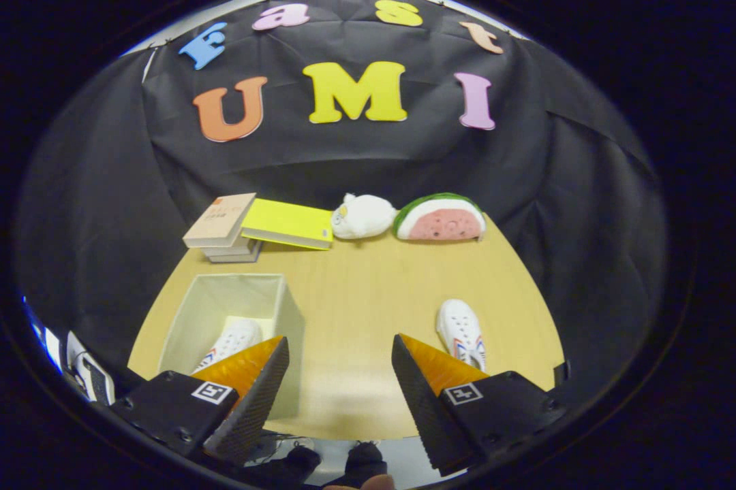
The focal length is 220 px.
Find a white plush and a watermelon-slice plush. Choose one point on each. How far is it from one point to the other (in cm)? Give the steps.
White plush: pixel (362, 218), depth ≈ 60.8 cm
Watermelon-slice plush: pixel (441, 216), depth ≈ 56.7 cm
Gap in the image plane ≈ 22.2 cm
Depth gap = 60.8 - 56.7 = 4.1 cm
Total distance = sqrt(gap in the image plane^2 + depth gap^2) = sqrt(22.2^2 + 4.1^2) = 22.6 cm
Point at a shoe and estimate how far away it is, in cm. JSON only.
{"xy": [460, 332], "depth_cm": 34.2}
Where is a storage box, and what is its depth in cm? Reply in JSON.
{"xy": [226, 297], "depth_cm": 40.8}
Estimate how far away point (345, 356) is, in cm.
37.5
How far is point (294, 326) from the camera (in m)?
0.36
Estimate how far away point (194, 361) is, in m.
0.29
